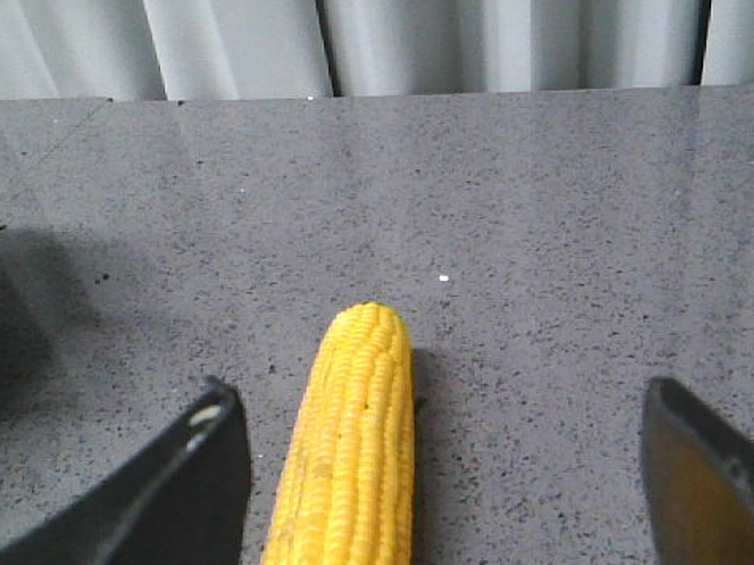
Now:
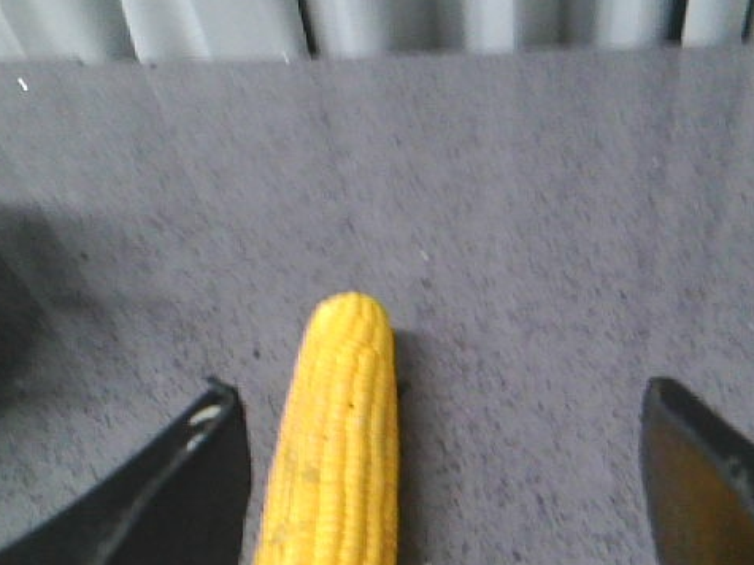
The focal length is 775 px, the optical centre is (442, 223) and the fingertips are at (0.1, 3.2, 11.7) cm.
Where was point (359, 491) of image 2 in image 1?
[372, 488]
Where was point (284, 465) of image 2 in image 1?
[296, 463]
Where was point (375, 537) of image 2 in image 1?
[388, 535]
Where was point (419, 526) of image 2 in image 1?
[434, 539]
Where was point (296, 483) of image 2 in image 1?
[307, 478]
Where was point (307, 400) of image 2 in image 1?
[321, 400]
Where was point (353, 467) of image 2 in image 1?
[366, 464]
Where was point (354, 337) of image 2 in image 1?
[371, 342]
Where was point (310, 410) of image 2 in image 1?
[324, 409]
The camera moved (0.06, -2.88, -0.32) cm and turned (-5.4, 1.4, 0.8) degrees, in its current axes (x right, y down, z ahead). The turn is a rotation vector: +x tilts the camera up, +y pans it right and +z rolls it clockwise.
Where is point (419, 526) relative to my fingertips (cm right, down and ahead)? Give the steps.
Same point in image 1: (434, 539)
Lens distortion: small
With the camera's turn undone = (434, 539) rotated by (5.4, -1.4, -0.8) degrees = (419, 457)
Parallax in y = 457 - 526 = -69 px
Pixels from centre = 457 - 223 = 234 px
Depth = (focal length * move down - pixels from centre * move ahead) / parallax = (775 * (-2.88) - 234 * (-0.32)) / (-69) = (-2232 - (-74.88)) / (-69) = -2157.12 / (-69) = 31.3 cm
Right of the camera = (x - centre x) * depth / focal length = (419 - 442) * 31.3 / 775 = -0.9 cm
Down from the camera = (y - centre y) * depth / focal length = (526 - 223) * 31.3 / 775 = 12.2 cm
From the fingertips = (right, down, depth) - fingertips = (-0.9, 12.2, 31.3) - (0.1, 3.2, 11.7) = (-1.0, 9.0, 19.6) cm
Between the fingers? no
